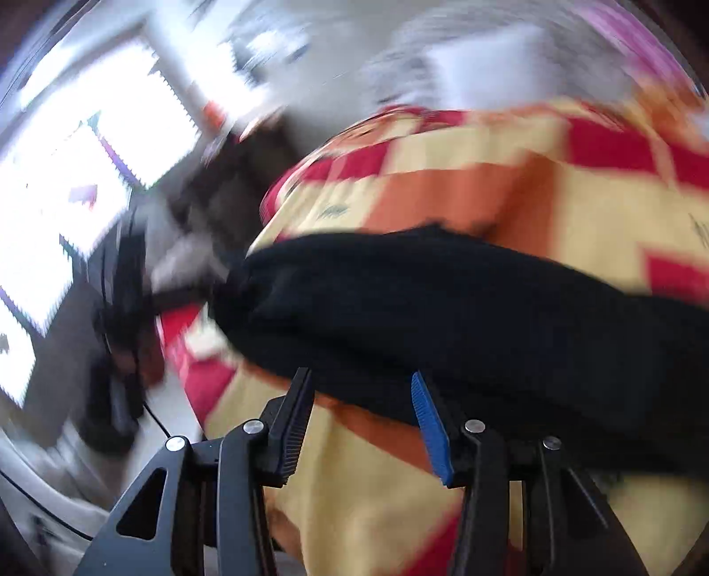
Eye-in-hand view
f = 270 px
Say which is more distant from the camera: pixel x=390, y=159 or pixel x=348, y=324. pixel x=390, y=159
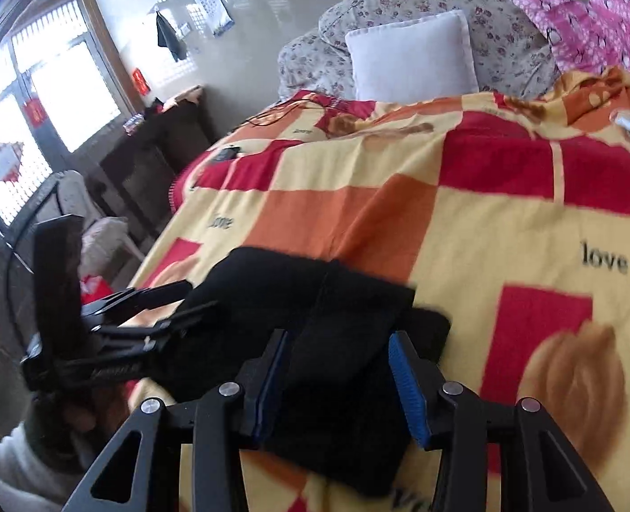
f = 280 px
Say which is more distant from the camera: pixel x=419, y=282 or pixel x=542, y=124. pixel x=542, y=124
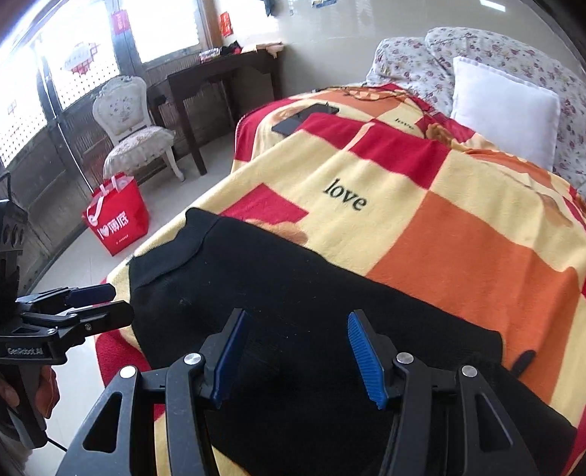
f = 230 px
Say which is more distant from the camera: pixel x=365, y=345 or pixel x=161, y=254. pixel x=161, y=254
